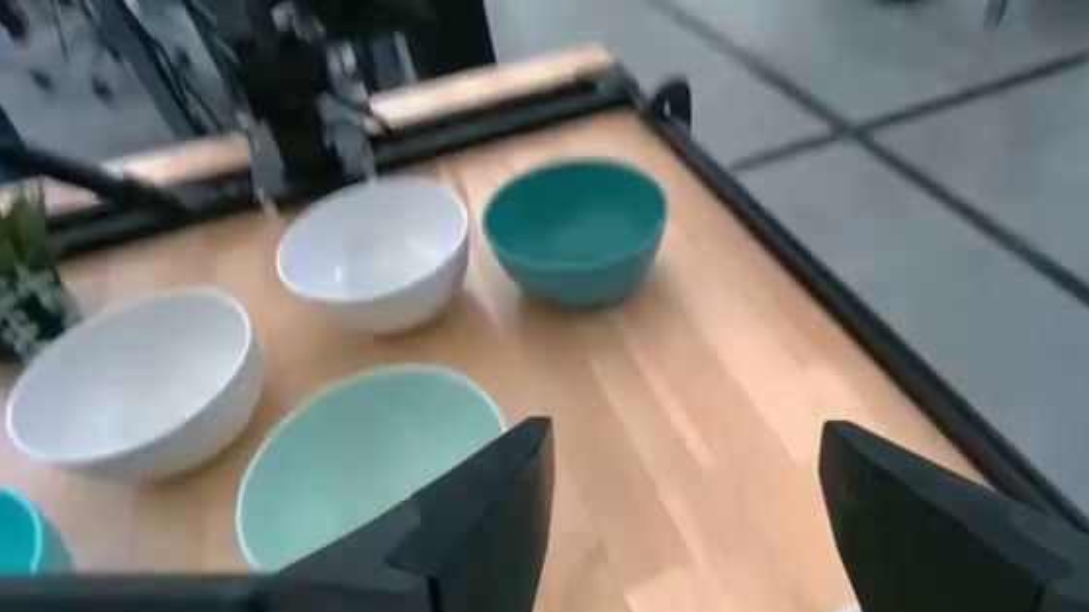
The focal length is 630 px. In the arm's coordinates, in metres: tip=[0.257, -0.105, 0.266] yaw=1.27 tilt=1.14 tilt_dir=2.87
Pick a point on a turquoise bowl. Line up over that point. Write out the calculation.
Turquoise bowl: at (392, 427)
Where the gripper would land: below the picture
Error right in the picture ≈ -0.174 m
Error up in the picture ≈ 0.188 m
Picture right, in the arm's axes = (cos(yaw), sin(yaw)) = (cos(1.27), sin(1.27)) = (0.296, 0.955)
Picture up, in the arm's axes = (-sin(yaw), cos(yaw)) = (-0.955, 0.296)
Move = error right × picture right + error up × picture up = -0.174 × (0.296, 0.955) + 0.188 × (-0.955, 0.296) = (-0.231, -0.111) m
Target = tip + move = (0.257, -0.105) + (-0.231, -0.111) = (0.026, -0.216) m
Length of the move = √((-0.231)² + (-0.111)²) = 0.256 m
Lined up before moving (within 0.02 m)? 0.256 ≥ 0.02, so no
